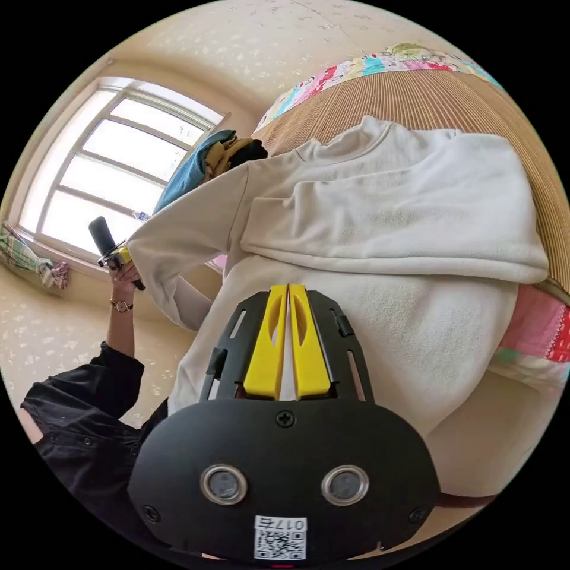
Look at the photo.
Question: Is the surface at (377,268) less than 60 mm from the camera? (Y/N)
Answer: N

Question: Give me the range from the camera to the surface at (339,371).
Answer: 64 mm

Question: Quick one: depth of the surface at (151,315)?
Answer: 1257 mm

Question: Do you think the surface at (200,158) or the surface at (178,195) is closer to the camera?
Answer: The surface at (200,158)

